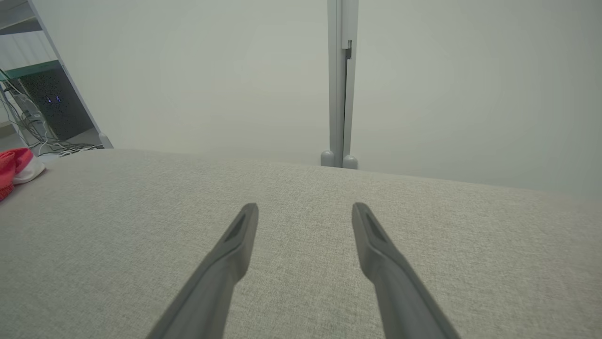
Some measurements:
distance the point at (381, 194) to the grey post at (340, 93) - 37.4 centimetres
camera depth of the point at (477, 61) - 42.2 centimetres
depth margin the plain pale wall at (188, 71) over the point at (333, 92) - 10.5 centimetres
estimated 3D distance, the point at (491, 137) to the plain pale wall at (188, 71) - 79.3 centimetres
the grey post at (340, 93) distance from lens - 56.5 centimetres
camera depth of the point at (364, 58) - 49.0 centimetres
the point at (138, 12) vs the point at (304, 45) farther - the point at (138, 12)
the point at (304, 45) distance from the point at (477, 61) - 35.3 centimetres
